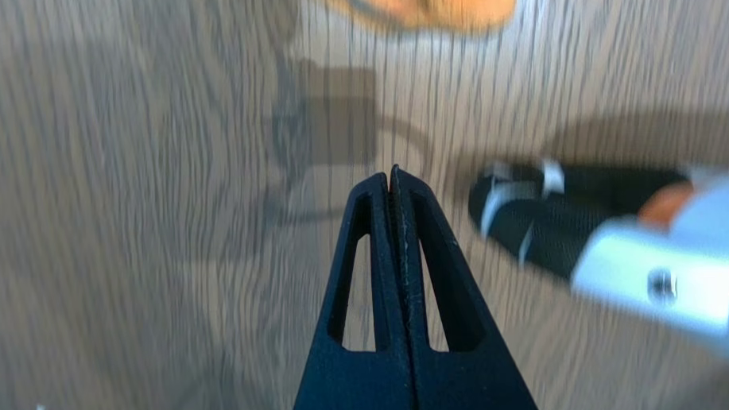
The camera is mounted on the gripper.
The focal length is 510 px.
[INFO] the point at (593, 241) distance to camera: 0.23 meters
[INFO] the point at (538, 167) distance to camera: 0.30 meters
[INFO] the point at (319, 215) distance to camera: 0.33 meters
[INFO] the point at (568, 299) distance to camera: 0.36 meters
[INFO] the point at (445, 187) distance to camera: 0.32 meters
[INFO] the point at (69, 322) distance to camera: 0.35 meters
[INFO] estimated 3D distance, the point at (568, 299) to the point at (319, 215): 0.19 meters
